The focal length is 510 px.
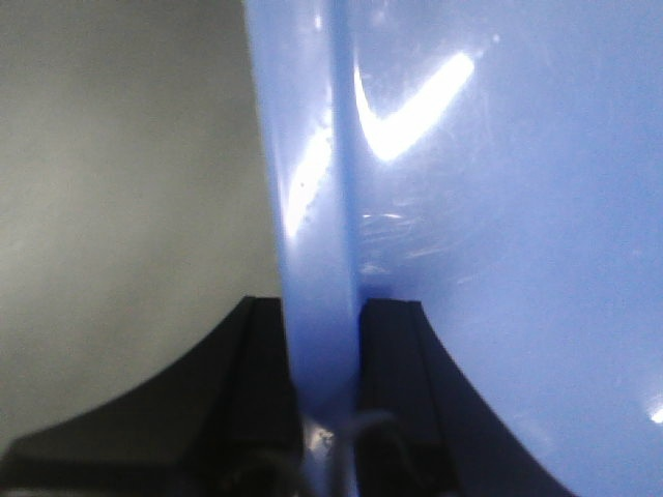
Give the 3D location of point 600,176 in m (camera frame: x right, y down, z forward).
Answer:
(0.071, -0.012, 0.131)

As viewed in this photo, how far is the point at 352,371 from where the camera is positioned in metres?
0.092

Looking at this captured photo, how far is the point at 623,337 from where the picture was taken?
0.144 metres

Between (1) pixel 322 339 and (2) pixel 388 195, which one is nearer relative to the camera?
(1) pixel 322 339

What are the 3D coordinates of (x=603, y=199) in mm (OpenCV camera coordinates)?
(73, -7, 132)

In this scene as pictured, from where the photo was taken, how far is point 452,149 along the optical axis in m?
0.125

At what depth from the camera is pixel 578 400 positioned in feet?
0.486

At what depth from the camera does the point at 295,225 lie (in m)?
0.089

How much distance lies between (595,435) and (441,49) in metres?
0.121

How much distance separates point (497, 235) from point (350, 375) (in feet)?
0.204

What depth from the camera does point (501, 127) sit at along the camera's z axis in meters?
0.124

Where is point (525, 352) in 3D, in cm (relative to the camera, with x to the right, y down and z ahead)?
(5.7, 3.5, 14.3)

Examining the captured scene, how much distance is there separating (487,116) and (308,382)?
0.077 meters

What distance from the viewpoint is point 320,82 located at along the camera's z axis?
82 mm

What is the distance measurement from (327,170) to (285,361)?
0.034 metres

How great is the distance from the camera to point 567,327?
0.141m

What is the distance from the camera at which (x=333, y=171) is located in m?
0.087

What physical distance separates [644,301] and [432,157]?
0.248ft

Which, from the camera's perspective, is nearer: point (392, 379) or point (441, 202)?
point (392, 379)

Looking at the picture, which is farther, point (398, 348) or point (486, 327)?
point (486, 327)
